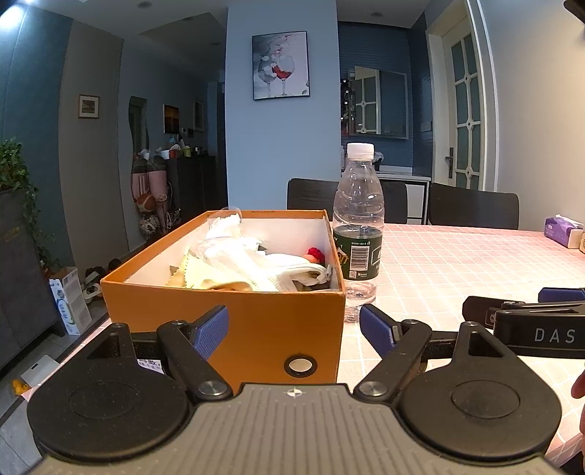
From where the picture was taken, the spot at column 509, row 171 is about 1.060 metres away.
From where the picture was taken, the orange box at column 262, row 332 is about 0.178 metres away.
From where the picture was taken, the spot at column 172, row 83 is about 2.840 metres away.
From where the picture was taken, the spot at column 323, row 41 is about 1.697 metres away.
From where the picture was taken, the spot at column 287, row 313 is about 0.172 metres away.
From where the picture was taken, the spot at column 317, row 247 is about 0.465 metres away.
